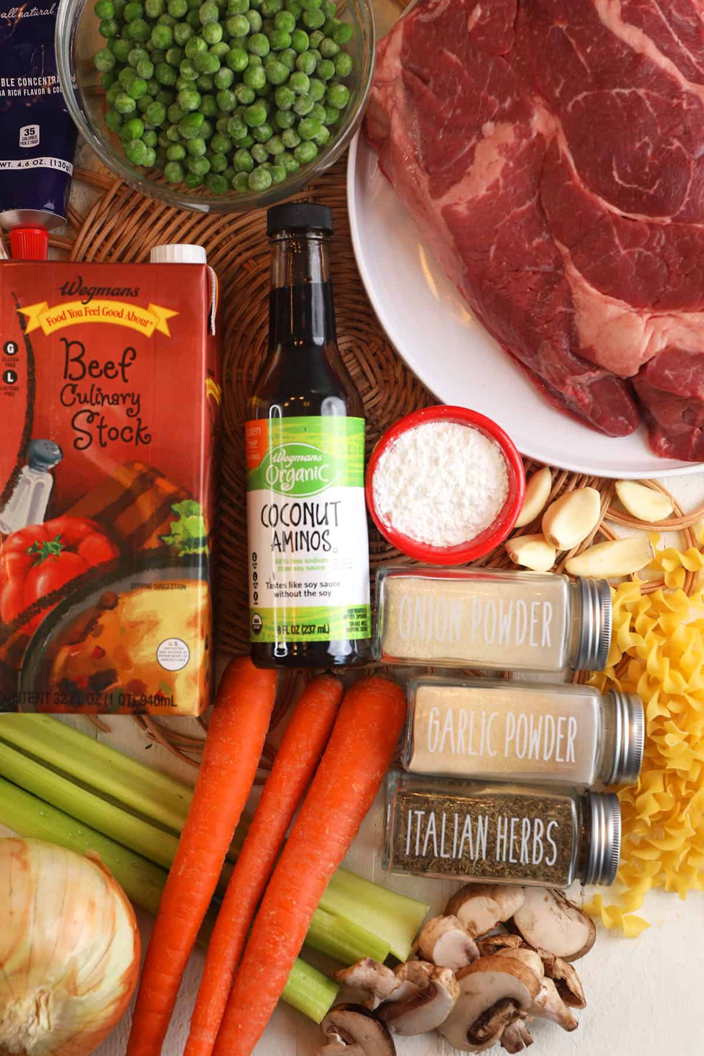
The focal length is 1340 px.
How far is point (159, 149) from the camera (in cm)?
58.6
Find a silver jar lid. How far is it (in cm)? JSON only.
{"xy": [626, 737], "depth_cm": 58.7}
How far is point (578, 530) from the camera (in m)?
0.614
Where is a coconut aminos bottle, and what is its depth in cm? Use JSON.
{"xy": [305, 464], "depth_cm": 56.2}
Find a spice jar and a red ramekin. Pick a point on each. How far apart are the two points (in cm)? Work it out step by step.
Spice jar: pixel (524, 732), depth ≈ 58.3 cm
Red ramekin: pixel (488, 533), depth ≈ 58.6 cm
Gap across the image ≈ 8.8 cm
Depth gap = 58.6 - 58.3 = 0.3 cm
Distance = √(gap across the image² + depth gap²) = √(8.8² + 0.3²) = 8.8 cm
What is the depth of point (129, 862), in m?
0.608
